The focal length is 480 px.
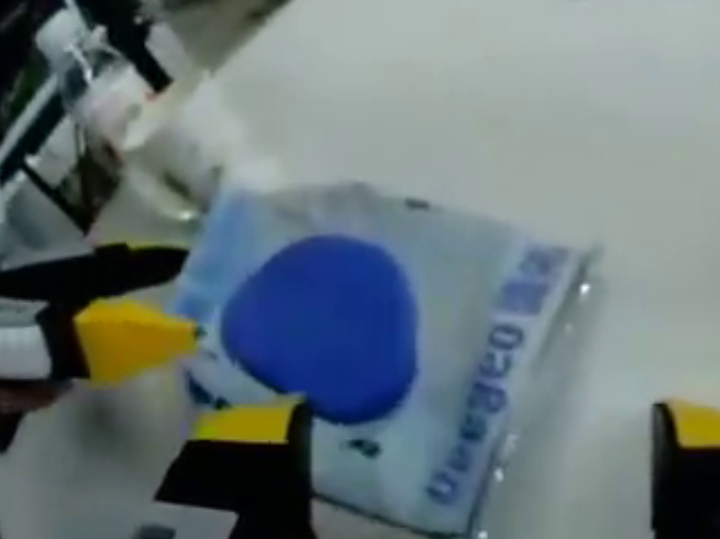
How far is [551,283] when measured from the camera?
0.469 feet

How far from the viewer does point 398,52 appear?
32.6 centimetres

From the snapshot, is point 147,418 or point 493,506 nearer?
point 493,506

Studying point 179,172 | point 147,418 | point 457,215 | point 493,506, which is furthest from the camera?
point 179,172

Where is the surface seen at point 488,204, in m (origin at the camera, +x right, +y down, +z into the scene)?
(0.054, -0.027, 0.196)

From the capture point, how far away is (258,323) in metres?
0.22

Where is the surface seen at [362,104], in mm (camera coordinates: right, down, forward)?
(-1, -108, 305)

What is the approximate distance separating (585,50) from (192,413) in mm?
281

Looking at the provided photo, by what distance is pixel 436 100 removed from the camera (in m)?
0.26

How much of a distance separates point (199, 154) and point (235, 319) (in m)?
0.10

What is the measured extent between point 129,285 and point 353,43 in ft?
0.89

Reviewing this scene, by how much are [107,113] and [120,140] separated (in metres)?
0.02

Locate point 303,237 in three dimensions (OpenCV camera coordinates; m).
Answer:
(-0.028, -0.015, 0.234)

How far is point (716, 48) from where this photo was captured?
16.7 cm

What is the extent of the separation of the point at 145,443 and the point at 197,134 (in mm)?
174

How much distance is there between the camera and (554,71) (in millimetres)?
222

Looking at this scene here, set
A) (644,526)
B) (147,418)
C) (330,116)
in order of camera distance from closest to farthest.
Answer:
(644,526) → (147,418) → (330,116)

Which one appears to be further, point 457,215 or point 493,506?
point 457,215

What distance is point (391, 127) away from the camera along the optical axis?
10.60 inches

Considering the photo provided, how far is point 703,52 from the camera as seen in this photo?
170mm

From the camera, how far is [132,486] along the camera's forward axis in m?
0.22

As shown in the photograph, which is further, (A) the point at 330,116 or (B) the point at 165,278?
(A) the point at 330,116

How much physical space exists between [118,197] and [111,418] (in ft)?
1.02
